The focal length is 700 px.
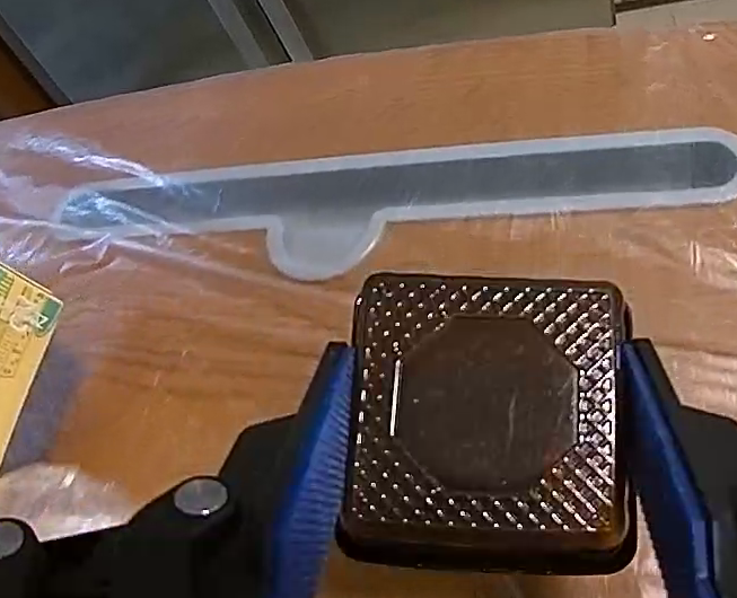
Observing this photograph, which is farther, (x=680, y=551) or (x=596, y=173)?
(x=596, y=173)

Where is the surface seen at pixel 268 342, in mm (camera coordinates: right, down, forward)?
(-31, 14, 215)

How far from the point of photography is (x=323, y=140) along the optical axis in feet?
0.806

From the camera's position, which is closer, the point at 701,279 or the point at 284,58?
the point at 701,279

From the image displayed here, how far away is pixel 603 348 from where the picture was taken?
0.107 metres

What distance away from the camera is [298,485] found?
87 millimetres

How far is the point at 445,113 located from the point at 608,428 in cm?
15.5

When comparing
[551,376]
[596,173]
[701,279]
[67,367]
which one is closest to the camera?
[551,376]

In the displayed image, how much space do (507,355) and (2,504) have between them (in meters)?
0.209

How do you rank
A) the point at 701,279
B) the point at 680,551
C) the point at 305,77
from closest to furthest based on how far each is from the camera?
the point at 680,551, the point at 701,279, the point at 305,77

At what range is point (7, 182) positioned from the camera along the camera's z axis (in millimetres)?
312

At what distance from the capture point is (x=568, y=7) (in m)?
0.892

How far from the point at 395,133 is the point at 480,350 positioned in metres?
0.140

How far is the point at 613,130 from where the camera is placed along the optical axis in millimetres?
205

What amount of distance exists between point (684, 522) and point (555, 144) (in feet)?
0.518

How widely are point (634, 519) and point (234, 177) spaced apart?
0.642 ft

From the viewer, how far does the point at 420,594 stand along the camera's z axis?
165 mm

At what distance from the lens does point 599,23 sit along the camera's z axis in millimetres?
914

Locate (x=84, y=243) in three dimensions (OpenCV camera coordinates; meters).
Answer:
(-0.118, -0.019, 0.268)

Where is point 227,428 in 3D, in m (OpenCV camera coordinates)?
(-0.043, 0.040, 0.207)

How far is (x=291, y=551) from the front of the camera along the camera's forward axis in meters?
0.080

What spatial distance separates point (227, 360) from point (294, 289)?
31 millimetres

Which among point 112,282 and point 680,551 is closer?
point 680,551
